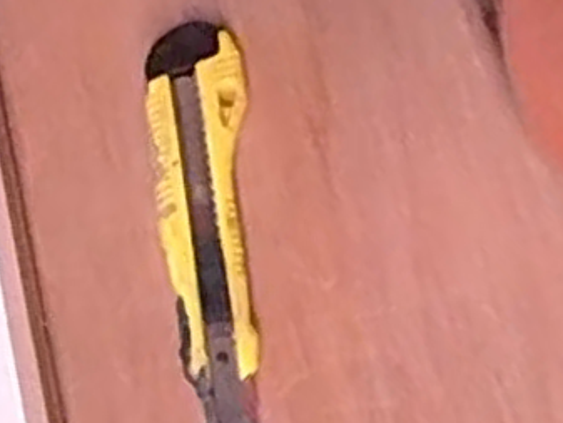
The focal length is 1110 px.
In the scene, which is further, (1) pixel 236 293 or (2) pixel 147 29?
(2) pixel 147 29

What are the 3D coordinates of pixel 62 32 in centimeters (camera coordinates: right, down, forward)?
(-9.4, -7.6, 47.0)

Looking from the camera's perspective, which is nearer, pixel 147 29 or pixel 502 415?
pixel 502 415

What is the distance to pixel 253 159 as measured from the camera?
0.457 m

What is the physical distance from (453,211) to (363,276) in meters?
0.047

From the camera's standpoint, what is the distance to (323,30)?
18.68 inches

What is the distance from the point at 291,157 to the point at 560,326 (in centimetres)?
12.6

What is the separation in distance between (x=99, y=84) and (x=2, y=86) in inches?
1.61

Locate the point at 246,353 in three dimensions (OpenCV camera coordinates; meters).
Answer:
(-0.013, 0.053, 0.409)

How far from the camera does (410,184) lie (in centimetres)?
45.6

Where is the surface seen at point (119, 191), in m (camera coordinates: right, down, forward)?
(-0.066, -0.008, 0.450)

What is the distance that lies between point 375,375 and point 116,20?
0.609ft

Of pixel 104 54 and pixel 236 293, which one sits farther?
pixel 104 54

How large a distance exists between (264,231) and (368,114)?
66 millimetres

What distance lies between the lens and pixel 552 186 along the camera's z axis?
45.7 cm

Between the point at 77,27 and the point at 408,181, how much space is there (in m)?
0.155

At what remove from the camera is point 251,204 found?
1.477 ft

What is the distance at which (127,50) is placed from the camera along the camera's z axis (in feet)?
1.544

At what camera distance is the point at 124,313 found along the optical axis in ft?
1.428

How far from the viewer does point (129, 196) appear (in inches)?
17.69

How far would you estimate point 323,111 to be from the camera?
0.464 m
